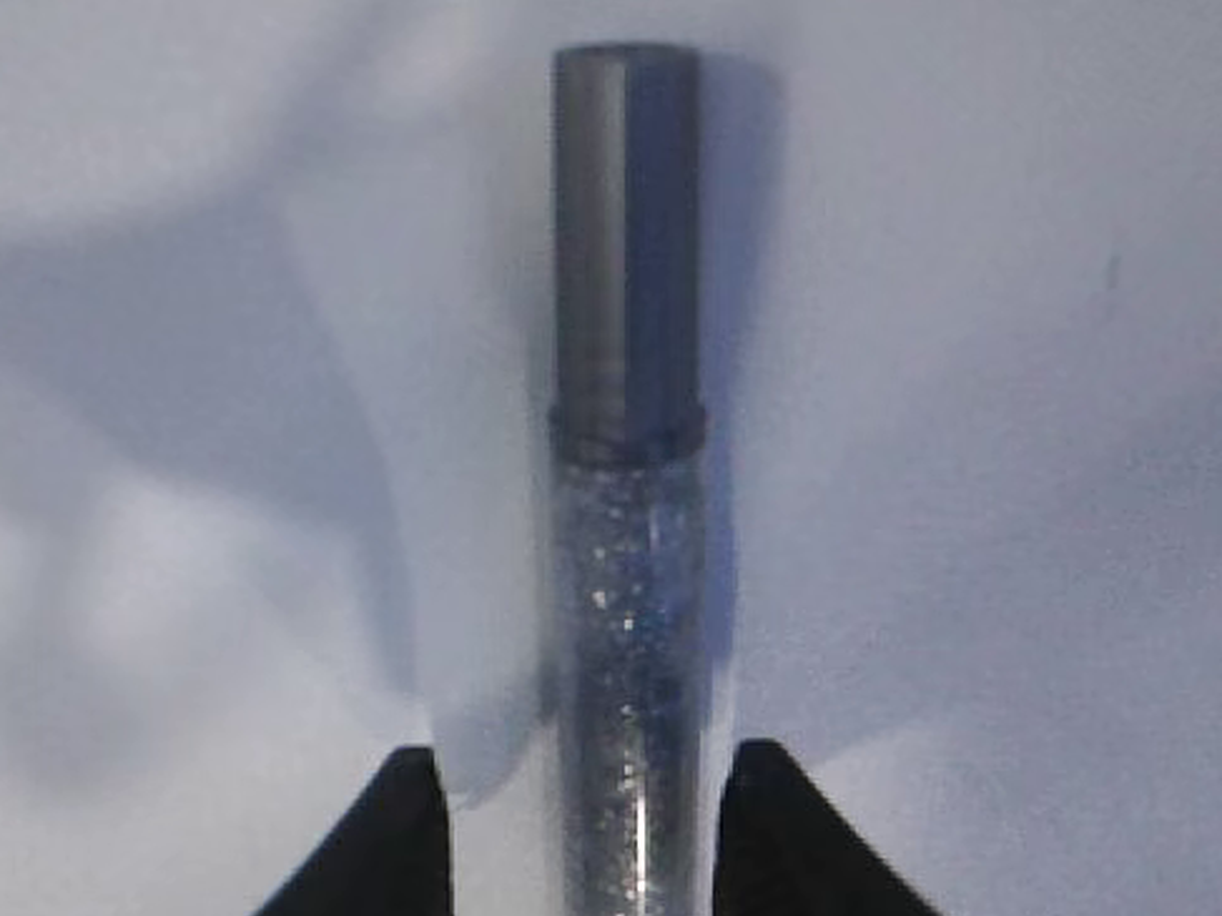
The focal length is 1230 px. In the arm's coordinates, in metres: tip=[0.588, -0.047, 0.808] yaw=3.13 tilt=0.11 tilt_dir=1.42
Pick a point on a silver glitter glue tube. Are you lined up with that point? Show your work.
Silver glitter glue tube: at (626, 417)
Where the gripper would land: (578, 778)
Offset right in the image ~ 0.004 m
Offset up in the image ~ 0.038 m
Image right, in the arm's axes = (cos(yaw), sin(yaw)) = (cos(3.13), sin(3.13)) = (-1.000, 0.012)
Image up, in the arm's axes = (-sin(yaw), cos(yaw)) = (-0.012, -1.000)
Move = offset right * image right + offset up * image up = 0.004 * (-1.000, 0.012) + 0.038 * (-0.012, -1.000) = (-0.004, -0.038) m
Goal = tip + move = (0.588, -0.047) + (-0.004, -0.038) = (0.584, -0.085) m
Distance to move = sqrt((-0.004)**2 + (-0.038)**2) = 0.038 m
Lined up (within 0.02 m)? 0.038 >= 0.02, so no
